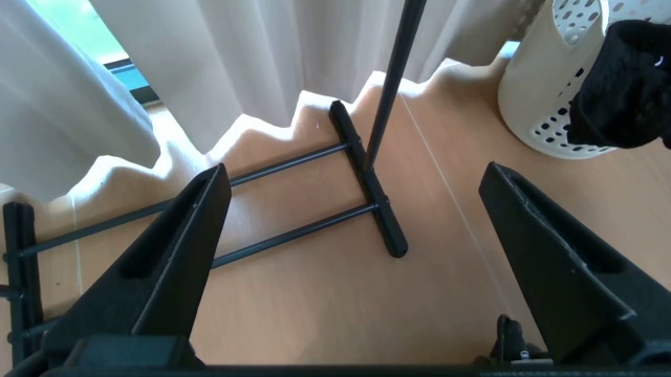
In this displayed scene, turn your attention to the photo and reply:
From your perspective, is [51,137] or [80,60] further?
[51,137]

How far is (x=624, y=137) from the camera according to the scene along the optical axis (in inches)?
21.08

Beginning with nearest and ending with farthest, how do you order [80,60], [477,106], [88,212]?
[80,60] → [88,212] → [477,106]

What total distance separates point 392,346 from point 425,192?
1.133 feet

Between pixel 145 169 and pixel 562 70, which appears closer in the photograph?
pixel 562 70

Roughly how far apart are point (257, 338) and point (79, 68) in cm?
56.1

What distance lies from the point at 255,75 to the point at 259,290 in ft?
1.425

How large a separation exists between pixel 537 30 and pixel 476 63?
8.76 inches

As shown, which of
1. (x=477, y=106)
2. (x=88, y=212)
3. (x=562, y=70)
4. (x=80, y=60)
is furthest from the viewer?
(x=477, y=106)

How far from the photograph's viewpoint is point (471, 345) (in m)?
0.688

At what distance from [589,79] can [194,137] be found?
28.19 inches

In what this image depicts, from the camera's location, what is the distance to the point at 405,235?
2.523 ft

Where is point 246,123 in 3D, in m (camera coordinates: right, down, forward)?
(-0.214, -0.163, 0.856)

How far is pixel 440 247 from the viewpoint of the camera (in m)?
0.761

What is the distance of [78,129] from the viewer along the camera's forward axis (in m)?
0.655

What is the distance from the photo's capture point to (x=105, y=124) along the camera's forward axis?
0.630m

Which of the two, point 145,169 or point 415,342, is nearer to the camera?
point 415,342

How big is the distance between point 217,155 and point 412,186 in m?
0.472

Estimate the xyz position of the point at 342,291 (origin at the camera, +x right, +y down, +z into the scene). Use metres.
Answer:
(0.019, 0.217, 0.721)

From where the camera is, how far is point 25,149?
2.057ft

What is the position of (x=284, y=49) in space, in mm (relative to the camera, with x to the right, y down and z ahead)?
(-91, -260, 643)

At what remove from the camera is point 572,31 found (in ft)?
2.005

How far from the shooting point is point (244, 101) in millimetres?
767
